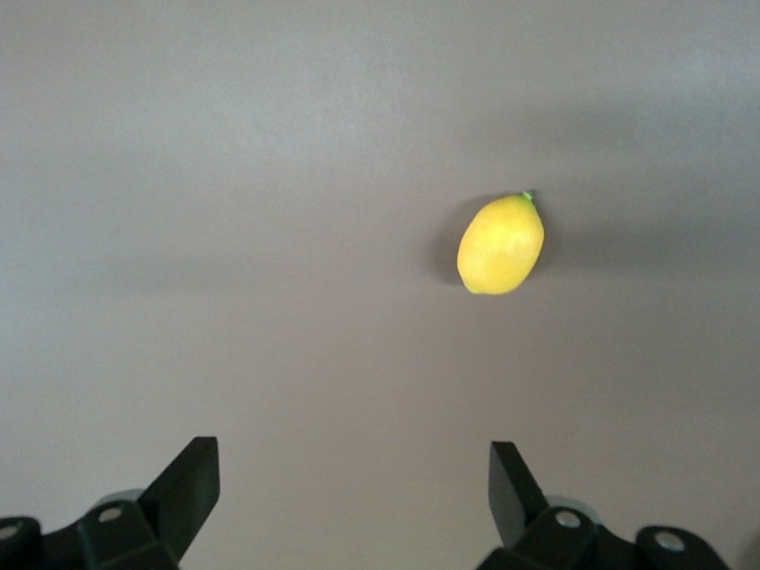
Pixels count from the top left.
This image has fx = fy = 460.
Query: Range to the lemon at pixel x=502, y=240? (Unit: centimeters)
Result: 36.4
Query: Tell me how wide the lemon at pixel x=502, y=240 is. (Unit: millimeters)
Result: 73
